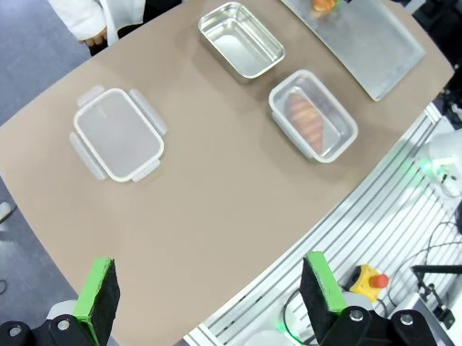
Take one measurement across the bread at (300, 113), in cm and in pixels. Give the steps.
True span ≈ 12.1 cm
Edge pixels: (287, 98), (323, 139)
Span in pixels = √((323 - 287)² + (139 - 98)²) = 55 px
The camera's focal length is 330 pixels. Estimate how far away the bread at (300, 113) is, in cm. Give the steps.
Distance from the camera = focal length · true span / span in pixels = 330 · 12.1 / 55 = 72.6 cm
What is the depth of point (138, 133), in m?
0.669
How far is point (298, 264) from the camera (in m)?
0.797
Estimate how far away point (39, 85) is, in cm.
156.8
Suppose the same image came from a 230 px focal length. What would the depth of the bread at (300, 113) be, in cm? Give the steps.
Distance from the camera = focal length · true span / span in pixels = 230 · 12.1 / 55 = 50.6 cm
